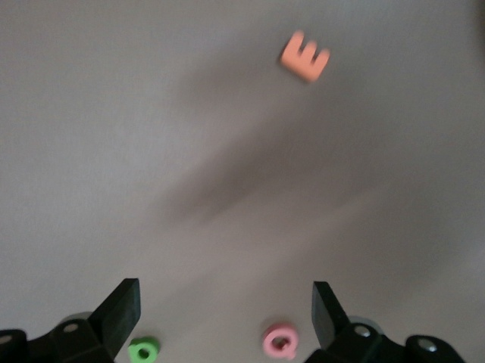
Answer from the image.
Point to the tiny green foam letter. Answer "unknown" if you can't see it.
(142, 349)
